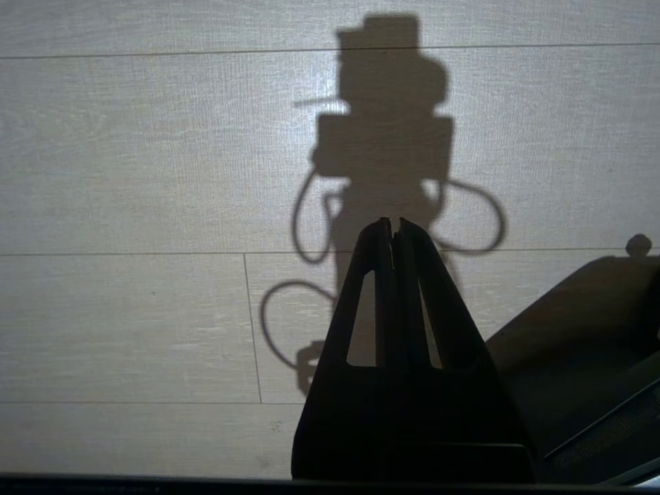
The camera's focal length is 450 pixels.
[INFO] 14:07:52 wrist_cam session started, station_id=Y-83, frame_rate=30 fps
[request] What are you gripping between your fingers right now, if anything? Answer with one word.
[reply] Nothing
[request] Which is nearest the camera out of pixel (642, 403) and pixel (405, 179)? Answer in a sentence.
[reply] Of pixel (642, 403) and pixel (405, 179), the lower depth value goes to pixel (642, 403).
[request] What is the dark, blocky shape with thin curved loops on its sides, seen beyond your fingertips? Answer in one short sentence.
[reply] It looks like a shadow, probably cast by a robot arm and its cables.
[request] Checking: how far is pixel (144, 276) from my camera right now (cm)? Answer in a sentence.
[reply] The distance from the camera to pixel (144, 276) is 49.8 cm.
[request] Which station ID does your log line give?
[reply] Station Y-83
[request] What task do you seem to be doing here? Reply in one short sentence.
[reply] No clear task is visible; I seem to be just pointing down at a plank surface.
